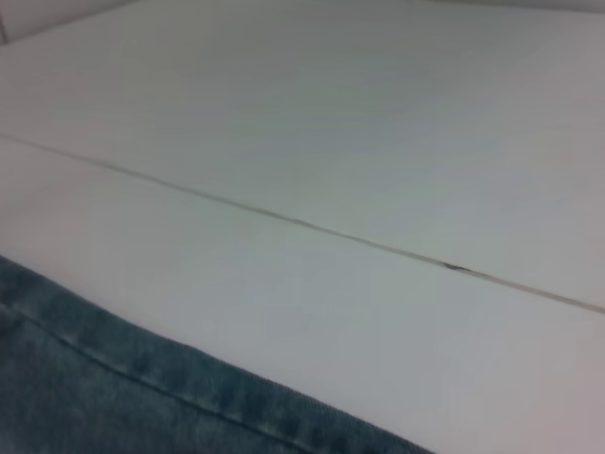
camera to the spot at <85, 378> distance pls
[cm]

31.4 cm

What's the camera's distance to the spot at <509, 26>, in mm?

801 mm

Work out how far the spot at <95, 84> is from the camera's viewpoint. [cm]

71.6 cm

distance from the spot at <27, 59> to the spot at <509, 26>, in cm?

59.6 cm

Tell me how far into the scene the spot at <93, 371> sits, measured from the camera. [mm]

317 mm

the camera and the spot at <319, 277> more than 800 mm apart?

No

